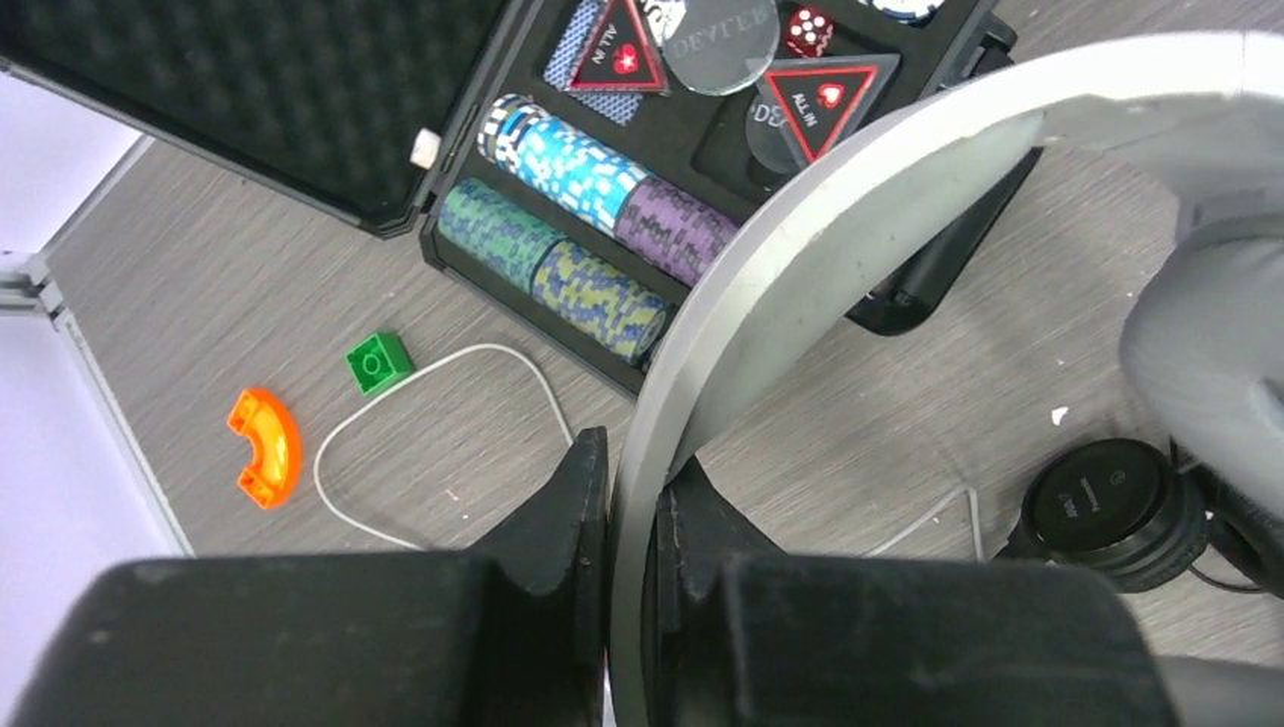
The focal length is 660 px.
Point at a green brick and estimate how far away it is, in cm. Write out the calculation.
Pixel: (380, 364)
Edges: (354, 375), (404, 349)
Size in pixels = sqrt((404 - 354)^2 + (375 - 349)^2) = 56 px
Actual size: about 3.9 cm
Distance from the camera = focal length * actual size / size in pixels = 660 * 3.9 / 56 = 46.0 cm
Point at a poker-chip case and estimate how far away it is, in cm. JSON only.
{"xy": [296, 90], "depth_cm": 34.9}
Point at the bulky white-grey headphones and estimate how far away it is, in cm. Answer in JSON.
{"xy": [1165, 102], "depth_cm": 9.3}
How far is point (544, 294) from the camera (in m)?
0.348
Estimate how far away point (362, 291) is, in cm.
46.2
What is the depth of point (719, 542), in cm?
8.3
